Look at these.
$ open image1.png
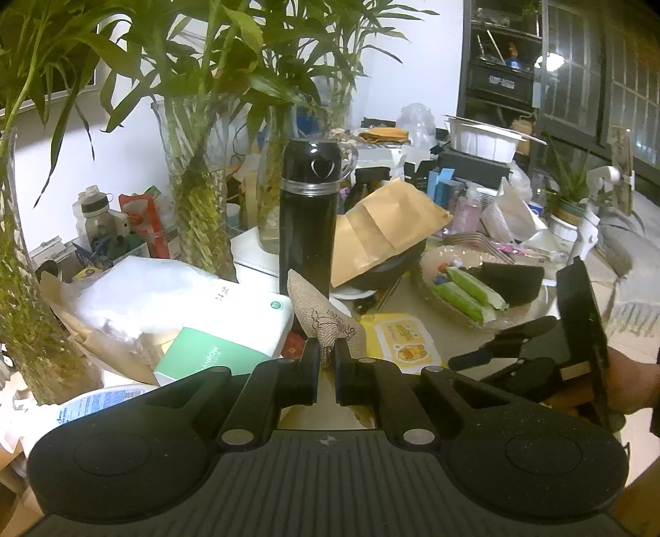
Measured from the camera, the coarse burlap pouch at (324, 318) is 14.9 centimeters away.
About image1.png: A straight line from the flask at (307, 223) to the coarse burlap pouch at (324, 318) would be 18.4 centimeters long.
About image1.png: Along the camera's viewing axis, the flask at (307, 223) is 31.7 centimeters out.
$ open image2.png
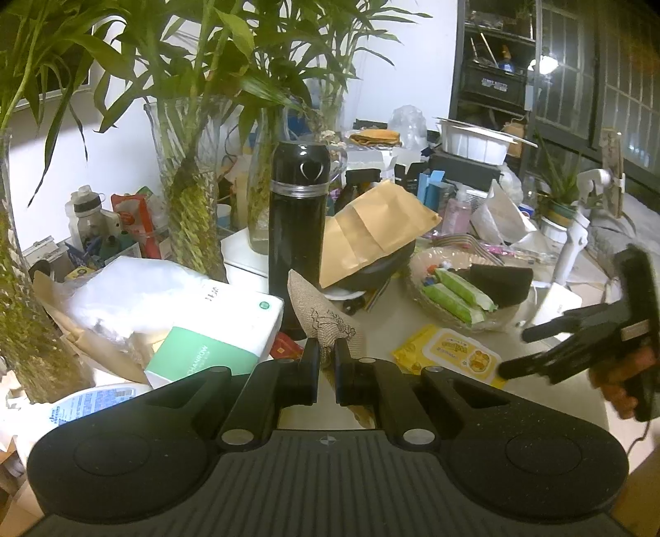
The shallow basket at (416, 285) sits 48.3 centimeters from the camera.
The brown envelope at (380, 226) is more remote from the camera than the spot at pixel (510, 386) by 12.2 centimeters.
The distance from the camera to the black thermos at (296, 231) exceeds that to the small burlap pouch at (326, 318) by 17.6 centimeters.
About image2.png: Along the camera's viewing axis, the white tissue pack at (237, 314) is 28.8 centimeters out.
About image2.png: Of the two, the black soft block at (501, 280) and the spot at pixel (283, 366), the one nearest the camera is the spot at pixel (283, 366).
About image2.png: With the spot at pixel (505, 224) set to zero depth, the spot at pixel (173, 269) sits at -29.8 centimeters.
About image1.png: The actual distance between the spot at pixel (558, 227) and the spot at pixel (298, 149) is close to 162.8 centimeters.
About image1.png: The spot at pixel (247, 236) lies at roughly 61.6 centimeters from the camera.
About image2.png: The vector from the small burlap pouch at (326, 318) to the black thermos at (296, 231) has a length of 19.1 centimeters.
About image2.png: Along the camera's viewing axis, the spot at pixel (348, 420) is 29.5 centimeters out.
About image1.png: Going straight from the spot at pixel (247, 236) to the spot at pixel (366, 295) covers 29.4 centimeters.
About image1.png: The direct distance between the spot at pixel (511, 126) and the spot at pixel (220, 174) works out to 132.7 centimeters.
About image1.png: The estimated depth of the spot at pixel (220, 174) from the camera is 34.6 centimeters.
